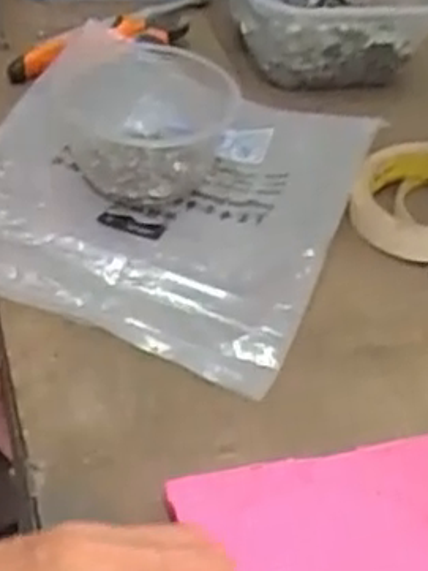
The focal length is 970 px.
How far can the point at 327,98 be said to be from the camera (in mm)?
737

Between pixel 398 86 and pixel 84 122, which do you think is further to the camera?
pixel 398 86

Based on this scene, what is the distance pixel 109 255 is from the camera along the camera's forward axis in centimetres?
56.7

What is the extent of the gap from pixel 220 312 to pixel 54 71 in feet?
0.792

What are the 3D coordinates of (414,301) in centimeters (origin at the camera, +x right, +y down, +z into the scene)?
(12.2, 1.0, 58.3)

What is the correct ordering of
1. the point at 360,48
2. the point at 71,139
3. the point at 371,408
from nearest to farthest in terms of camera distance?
the point at 371,408 → the point at 71,139 → the point at 360,48

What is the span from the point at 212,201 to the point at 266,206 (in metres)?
0.035

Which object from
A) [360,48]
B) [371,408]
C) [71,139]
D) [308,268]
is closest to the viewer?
[371,408]

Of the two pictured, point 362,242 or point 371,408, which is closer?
point 371,408

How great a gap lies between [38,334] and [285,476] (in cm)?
15.6

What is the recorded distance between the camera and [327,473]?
46.1cm

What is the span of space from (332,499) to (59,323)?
0.178 meters

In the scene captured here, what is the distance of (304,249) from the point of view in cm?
57.3

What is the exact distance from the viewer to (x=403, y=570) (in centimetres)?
42.1

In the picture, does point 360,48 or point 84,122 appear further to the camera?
point 360,48

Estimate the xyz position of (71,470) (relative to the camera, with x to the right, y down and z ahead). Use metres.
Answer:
(-0.068, 0.089, 0.467)

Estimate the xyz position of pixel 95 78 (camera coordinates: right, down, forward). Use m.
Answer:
(-0.081, -0.142, 0.676)

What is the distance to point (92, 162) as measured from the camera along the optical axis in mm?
631

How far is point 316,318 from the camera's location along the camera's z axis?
1.835ft

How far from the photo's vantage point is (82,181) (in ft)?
2.073

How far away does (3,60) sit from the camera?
28.66 inches

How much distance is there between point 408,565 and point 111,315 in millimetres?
213

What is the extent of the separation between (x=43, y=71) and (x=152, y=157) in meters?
0.125
